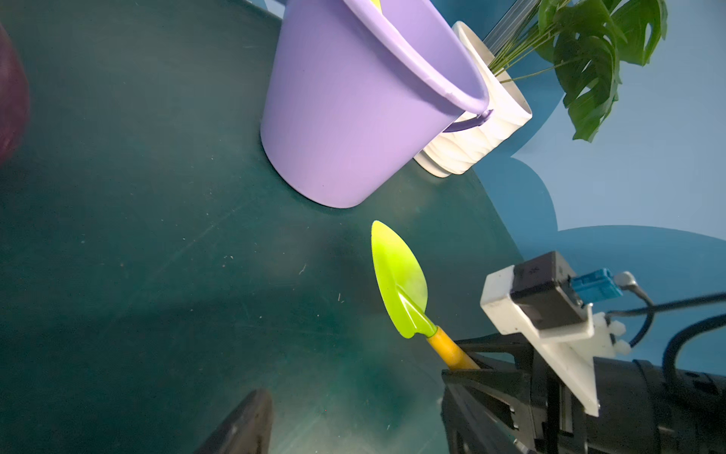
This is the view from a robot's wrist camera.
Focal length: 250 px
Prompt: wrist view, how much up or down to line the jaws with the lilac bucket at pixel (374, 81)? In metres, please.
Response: 0.101 metres up.

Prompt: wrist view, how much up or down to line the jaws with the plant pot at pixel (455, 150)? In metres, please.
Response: 0.019 metres up.

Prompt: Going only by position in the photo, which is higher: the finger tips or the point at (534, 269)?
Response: The point at (534, 269).

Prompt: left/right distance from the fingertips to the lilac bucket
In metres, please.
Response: 0.011 metres to the right.

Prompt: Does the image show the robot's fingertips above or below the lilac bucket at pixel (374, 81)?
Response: Below.

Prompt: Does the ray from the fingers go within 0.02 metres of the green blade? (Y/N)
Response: N.

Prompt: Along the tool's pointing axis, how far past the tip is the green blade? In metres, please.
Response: 0.121 metres.

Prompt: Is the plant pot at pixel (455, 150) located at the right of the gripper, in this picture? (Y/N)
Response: Y.

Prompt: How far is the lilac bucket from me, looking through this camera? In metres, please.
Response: 0.177 metres.

